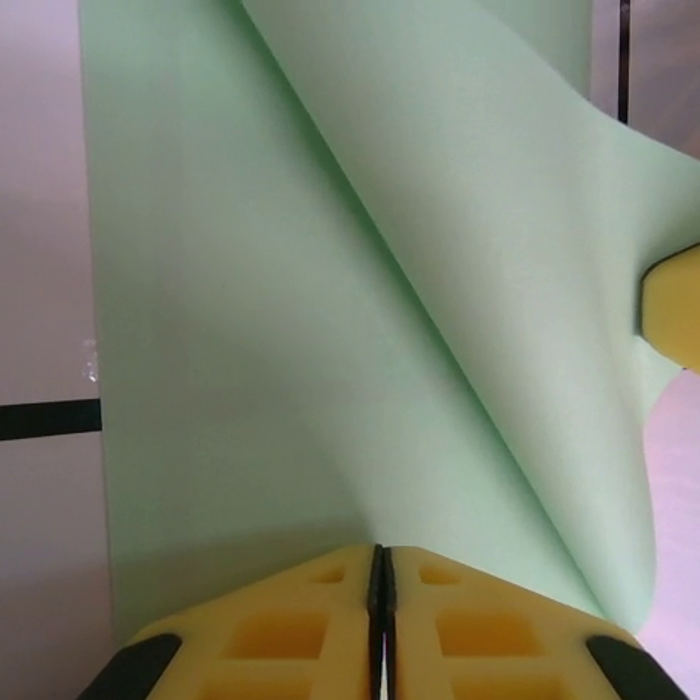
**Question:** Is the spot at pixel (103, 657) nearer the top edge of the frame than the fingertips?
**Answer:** no

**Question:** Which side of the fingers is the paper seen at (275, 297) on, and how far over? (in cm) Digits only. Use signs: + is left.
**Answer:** 1.6

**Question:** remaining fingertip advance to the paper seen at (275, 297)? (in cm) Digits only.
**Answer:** 1.0

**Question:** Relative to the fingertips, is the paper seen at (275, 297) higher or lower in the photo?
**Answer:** higher

